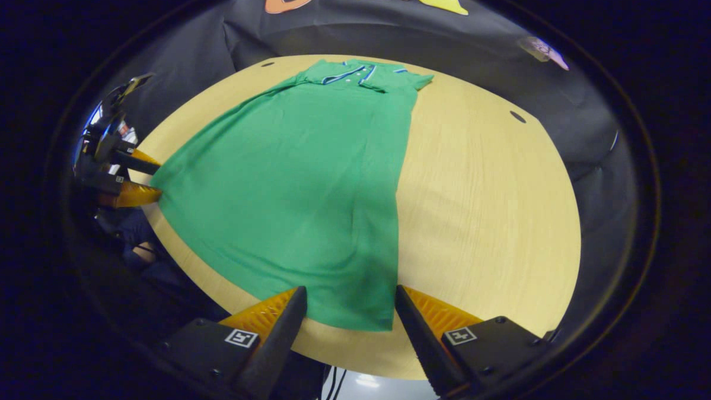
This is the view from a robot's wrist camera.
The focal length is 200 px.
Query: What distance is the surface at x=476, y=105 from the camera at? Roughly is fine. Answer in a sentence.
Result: The image puts the surface at x=476, y=105 at a depth of 31cm.
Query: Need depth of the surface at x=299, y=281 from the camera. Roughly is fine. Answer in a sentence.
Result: The scene depth at the surface at x=299, y=281 is 13cm.
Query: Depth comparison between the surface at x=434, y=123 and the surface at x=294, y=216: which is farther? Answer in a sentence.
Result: Between the surface at x=434, y=123 and the surface at x=294, y=216, the more distant from the lens is the surface at x=434, y=123.
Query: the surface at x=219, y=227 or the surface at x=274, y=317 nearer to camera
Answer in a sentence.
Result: Comparing the surface at x=219, y=227 with the surface at x=274, y=317, the nearer to the camera is the surface at x=274, y=317.
